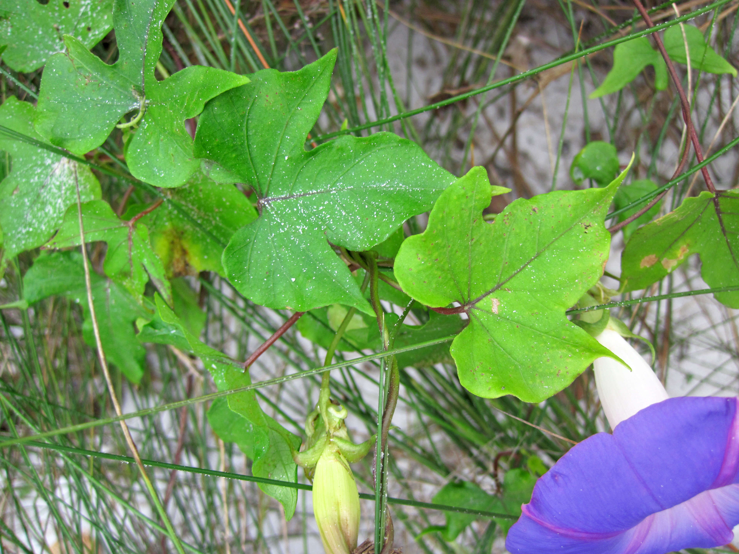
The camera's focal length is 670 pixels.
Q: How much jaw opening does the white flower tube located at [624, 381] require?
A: Around 17 mm
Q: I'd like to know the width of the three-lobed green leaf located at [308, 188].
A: Around 75 mm
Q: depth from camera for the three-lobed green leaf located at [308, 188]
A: Around 192 mm
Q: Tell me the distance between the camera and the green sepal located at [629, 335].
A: Around 199 mm
